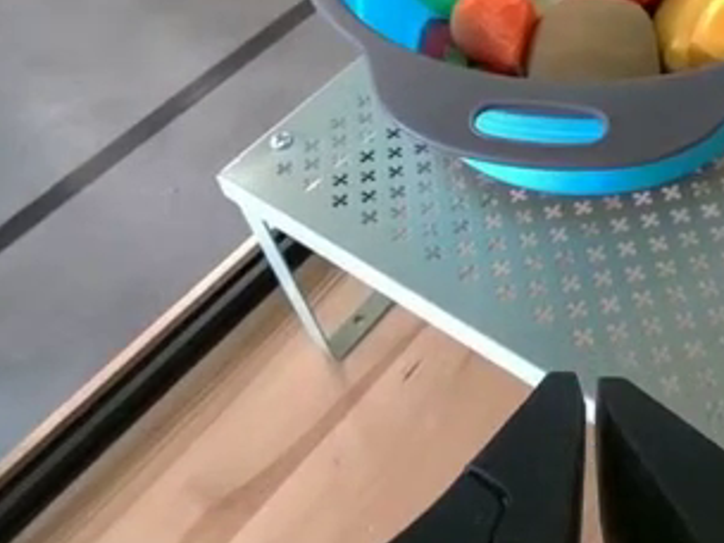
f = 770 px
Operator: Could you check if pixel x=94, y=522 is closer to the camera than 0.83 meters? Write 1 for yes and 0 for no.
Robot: 1
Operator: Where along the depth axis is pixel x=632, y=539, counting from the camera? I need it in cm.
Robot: 7.8
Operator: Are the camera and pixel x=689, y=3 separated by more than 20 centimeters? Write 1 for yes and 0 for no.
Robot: 1
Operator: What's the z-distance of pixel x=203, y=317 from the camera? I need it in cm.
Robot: 47.2
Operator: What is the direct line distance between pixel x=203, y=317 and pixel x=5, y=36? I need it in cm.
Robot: 224.3
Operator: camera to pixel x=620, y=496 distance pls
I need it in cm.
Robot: 8.2
